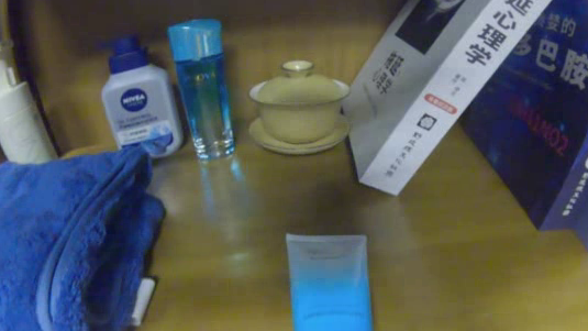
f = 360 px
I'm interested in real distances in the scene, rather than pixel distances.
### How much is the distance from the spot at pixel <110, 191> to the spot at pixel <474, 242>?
Looks like 23.2 cm.

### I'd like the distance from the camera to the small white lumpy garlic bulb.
There isn't a small white lumpy garlic bulb in this view.

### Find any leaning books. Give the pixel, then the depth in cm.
<543, 79>, 20.9 cm

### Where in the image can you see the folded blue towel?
<37, 262>

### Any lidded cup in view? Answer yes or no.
yes

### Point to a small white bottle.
<141, 101>

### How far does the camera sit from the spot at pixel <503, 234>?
Depth: 21.5 cm.

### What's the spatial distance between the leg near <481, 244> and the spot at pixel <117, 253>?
No leg in view, so I can't say.

